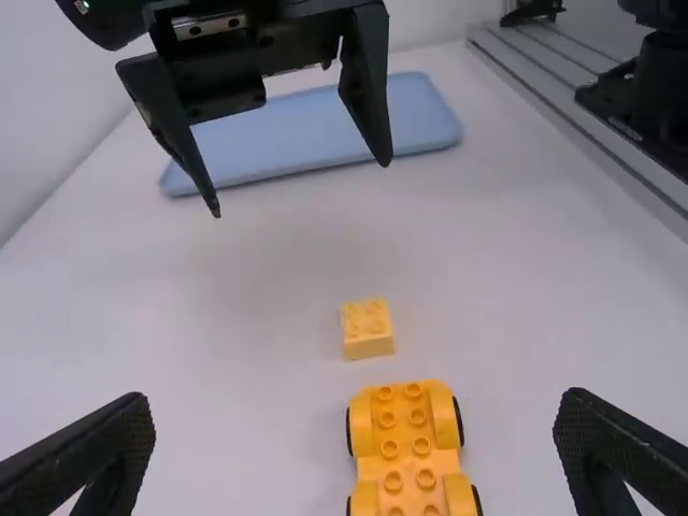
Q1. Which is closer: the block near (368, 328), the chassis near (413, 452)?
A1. Of the block near (368, 328) and the chassis near (413, 452), the shallower in depth is the chassis.

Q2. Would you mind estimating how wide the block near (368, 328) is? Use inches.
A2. A gripper closing on the block near (368, 328) needs an opening of about 1.3 inches.

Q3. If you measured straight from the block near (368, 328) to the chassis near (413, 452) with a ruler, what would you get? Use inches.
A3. The block near (368, 328) and the chassis near (413, 452) are 3.6 inches apart.

